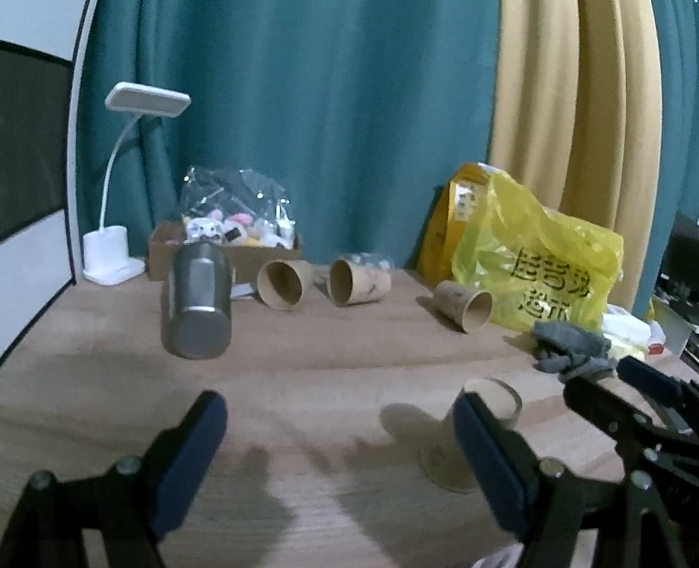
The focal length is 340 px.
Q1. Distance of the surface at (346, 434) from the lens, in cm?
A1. about 28 cm

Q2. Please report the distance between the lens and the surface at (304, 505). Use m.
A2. about 0.21 m

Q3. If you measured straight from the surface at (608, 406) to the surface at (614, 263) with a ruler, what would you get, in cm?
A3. about 43 cm

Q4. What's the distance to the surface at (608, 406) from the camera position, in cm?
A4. about 12 cm

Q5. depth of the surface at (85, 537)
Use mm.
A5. about 127 mm

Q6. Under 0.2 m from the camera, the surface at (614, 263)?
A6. no

